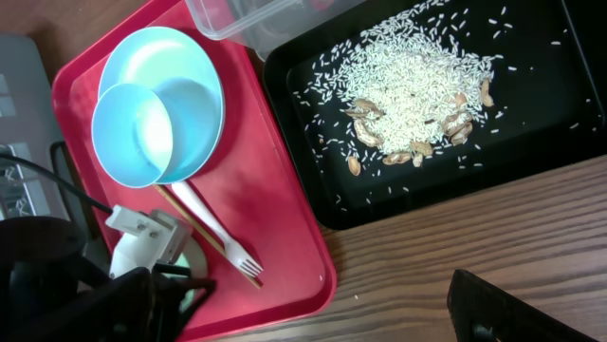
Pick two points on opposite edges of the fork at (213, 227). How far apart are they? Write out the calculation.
True size ≈ 15.3 cm
Endpoints: (174, 183), (256, 276)
Apparent size = √((256 − 174)² + (276 − 183)²) = 124 px
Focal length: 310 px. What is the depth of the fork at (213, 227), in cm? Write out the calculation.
Depth = focal length × true size ÷ apparent size = 310 × 15.3 ÷ 124 = 38.2 cm
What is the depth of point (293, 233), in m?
0.351
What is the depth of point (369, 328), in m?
0.337
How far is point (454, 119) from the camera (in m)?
0.281
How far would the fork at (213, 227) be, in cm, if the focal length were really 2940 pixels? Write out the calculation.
Depth = focal length × true size ÷ apparent size = 2940 × 15.3 ÷ 124 = 362.8 cm
